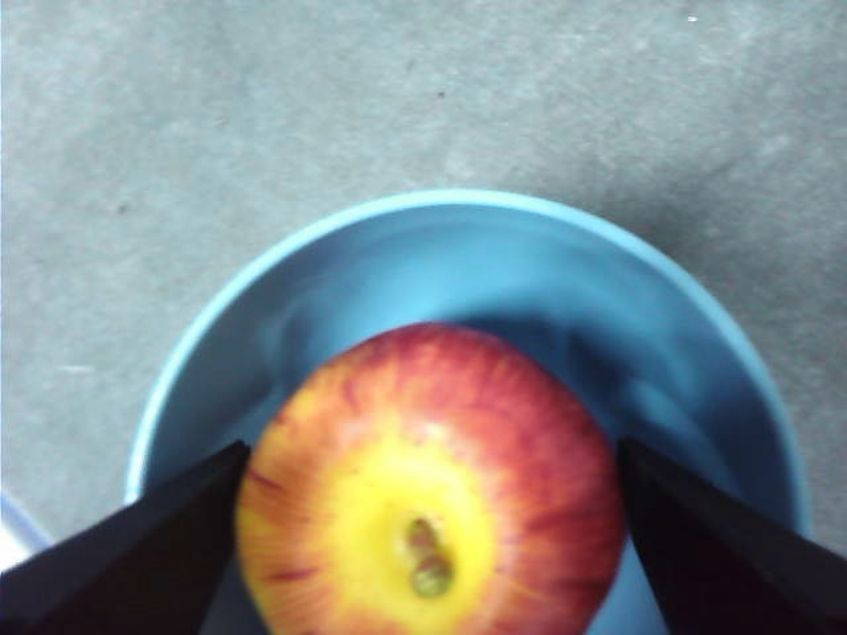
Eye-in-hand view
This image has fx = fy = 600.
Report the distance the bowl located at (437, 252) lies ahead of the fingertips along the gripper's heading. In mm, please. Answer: about 23 mm
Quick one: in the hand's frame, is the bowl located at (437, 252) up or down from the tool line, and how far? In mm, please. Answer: up 38 mm
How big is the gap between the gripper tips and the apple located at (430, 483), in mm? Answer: about 26 mm
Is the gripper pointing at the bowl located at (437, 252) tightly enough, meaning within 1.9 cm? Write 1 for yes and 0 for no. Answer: 0
